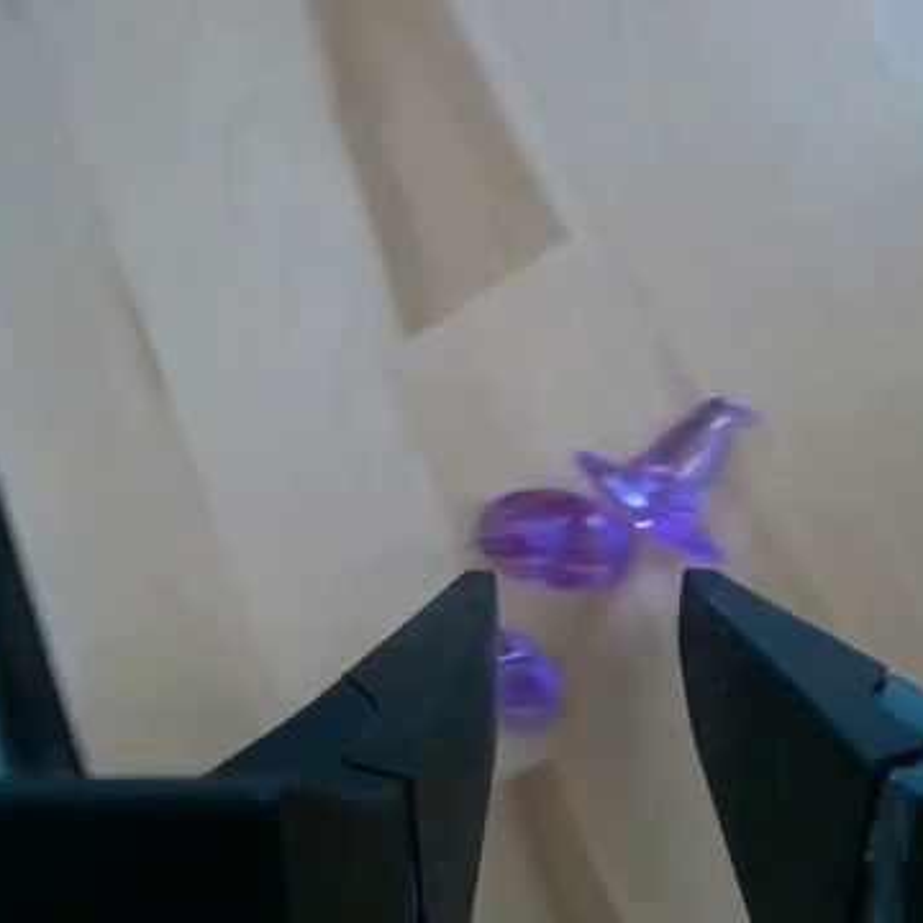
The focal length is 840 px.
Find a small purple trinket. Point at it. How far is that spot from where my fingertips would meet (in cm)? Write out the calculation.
Where the fingertips would meet: at (599, 605), depth ≈ 10.9 cm
Small purple trinket: at (532, 688), depth ≈ 12.5 cm
Forward = object depth − fingertip depth = 12.5 − 10.9 = 1.6 cm
Right of the fingertips ≈ -0.9 cm
Down from the fingertips ≈ 1.5 cm
Straight-line distance = √(forward² + right² + down²) = √(1.6² + (-0.9)² + 1.5²) = 2.4 cm
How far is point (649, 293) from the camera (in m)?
0.123
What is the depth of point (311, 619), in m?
0.144
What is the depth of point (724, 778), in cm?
8.9
